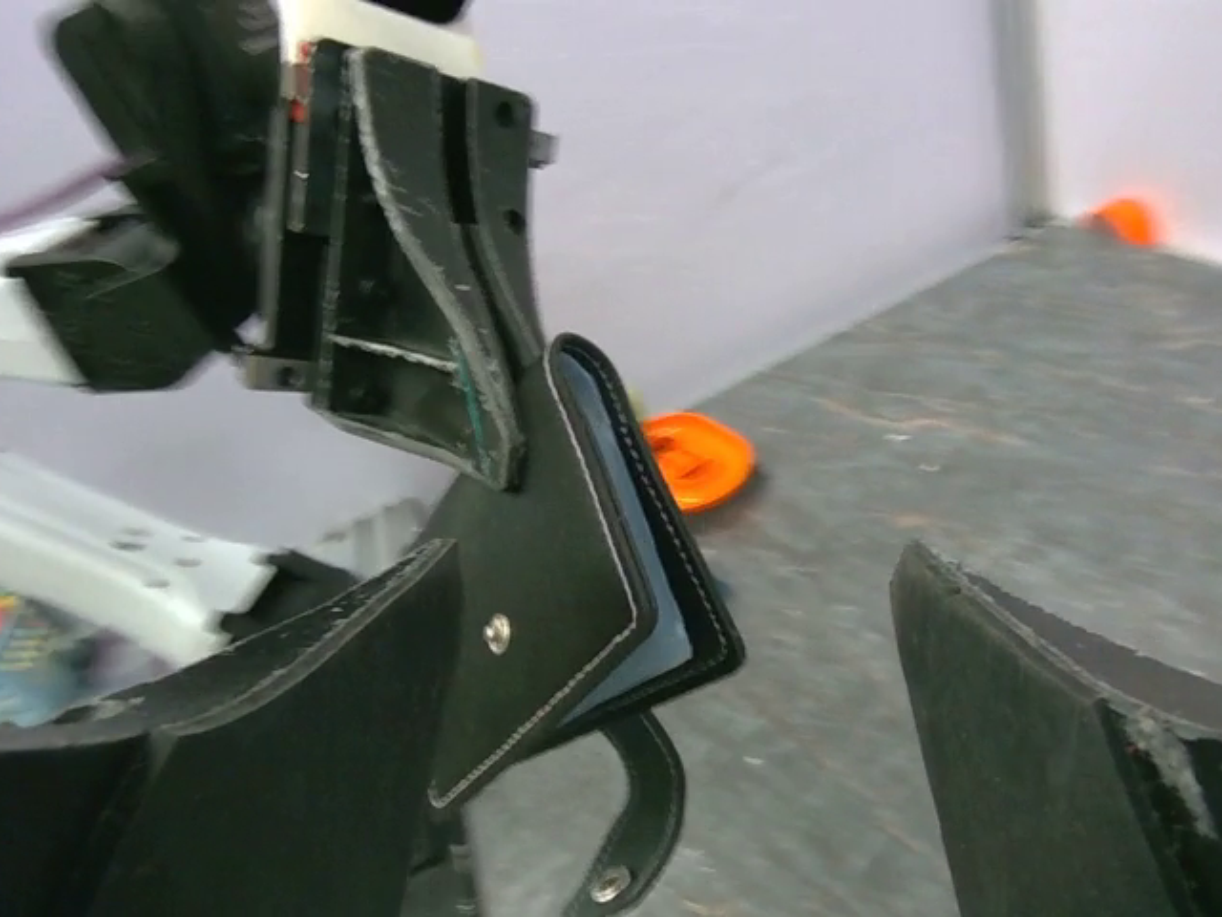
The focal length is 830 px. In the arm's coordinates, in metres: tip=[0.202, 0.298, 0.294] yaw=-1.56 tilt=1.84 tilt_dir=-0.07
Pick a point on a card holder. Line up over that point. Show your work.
Card holder: pixel (602, 631)
Going straight down, the gripper lands at: (712, 644)
Offset right in the image ≈ -0.018 m
Offset up in the image ≈ -0.004 m
Image right, in the arm's axes = (cos(yaw), sin(yaw)) = (cos(-1.56), sin(-1.56)) = (0.011, -1.000)
Image up, in the arm's axes = (-sin(yaw), cos(yaw)) = (1.000, 0.011)
Move = offset right × image right + offset up × image up = -0.018 × (0.011, -1.000) + (-0.004) × (1.000, 0.011) = (-0.004, 0.018) m
New position = tip + move = (0.202, 0.298) + (-0.004, 0.018) = (0.198, 0.316) m
Distance to move = √((-0.004)² + 0.018²) = 0.018 m
Lined up before the move (within 0.02 m)? 0.018 < 0.02, so yes
